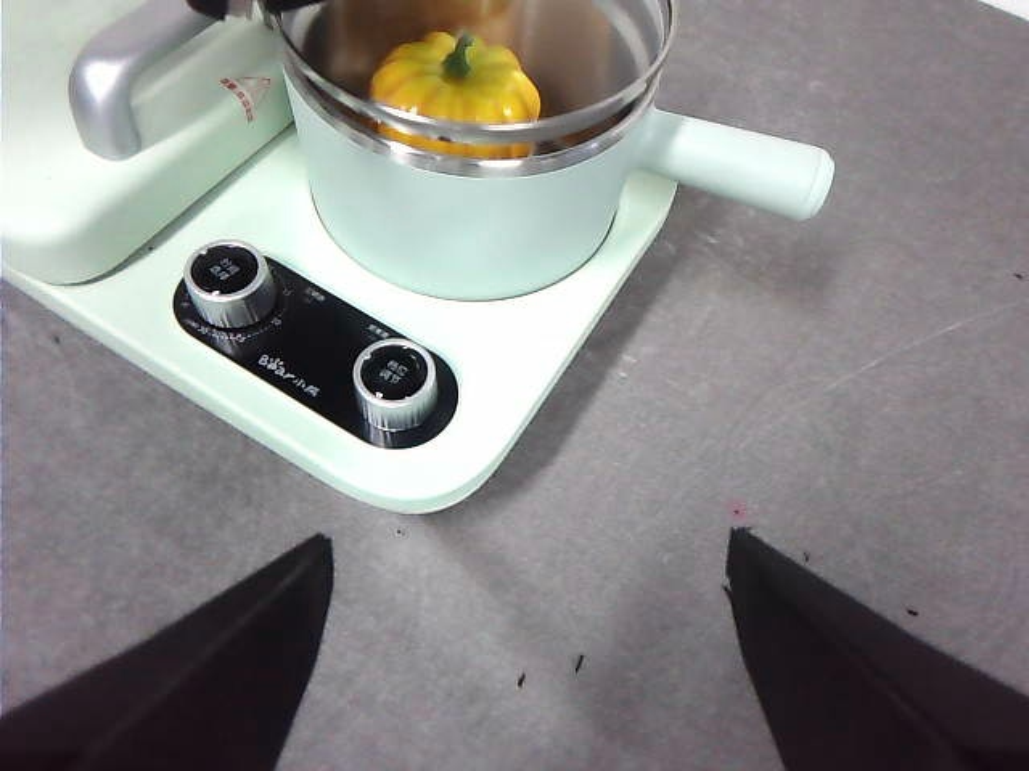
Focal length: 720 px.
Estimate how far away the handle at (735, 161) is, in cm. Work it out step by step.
Real span ≈ 2.9 cm
Opposite edges: (727, 197), (743, 130)
Span in pixels = √((743 - 727)² + (197 - 130)²) = 69 px
Depth = focal length × real span / span in pixels = 720 × 2.9 / 69 = 30.3 cm
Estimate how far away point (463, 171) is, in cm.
26.4
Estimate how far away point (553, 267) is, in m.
0.334
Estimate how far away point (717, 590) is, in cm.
34.0
